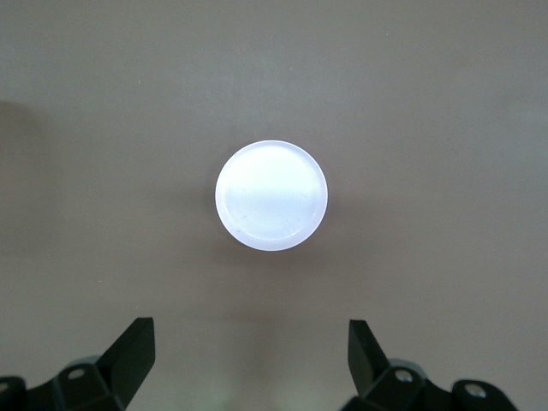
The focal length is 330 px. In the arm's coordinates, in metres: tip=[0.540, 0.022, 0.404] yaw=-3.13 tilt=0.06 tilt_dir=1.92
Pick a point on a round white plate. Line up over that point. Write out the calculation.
Round white plate: pixel (271, 190)
Going straight down, the gripper lands at: (262, 200)
Error right in the picture ~ 0.015 m
Error up in the picture ~ 0.017 m
Picture right, in the arm's axes = (cos(yaw), sin(yaw)) = (cos(-3.13), sin(-3.13)) = (-1.000, -0.012)
Picture up, in the arm's axes = (-sin(yaw), cos(yaw)) = (0.012, -1.000)
Move = error right * picture right + error up * picture up = 0.015 * (-1.000, -0.012) + 0.017 * (0.012, -1.000) = (-0.015, -0.017) m
Goal = tip + move = (0.540, 0.022) + (-0.015, -0.017) = (0.525, 0.005) m
Length of the move = sqrt((-0.015)**2 + (-0.017)**2) = 0.023 m
Lined up before the move (within 0.02 m)? 0.023 >= 0.02, so no
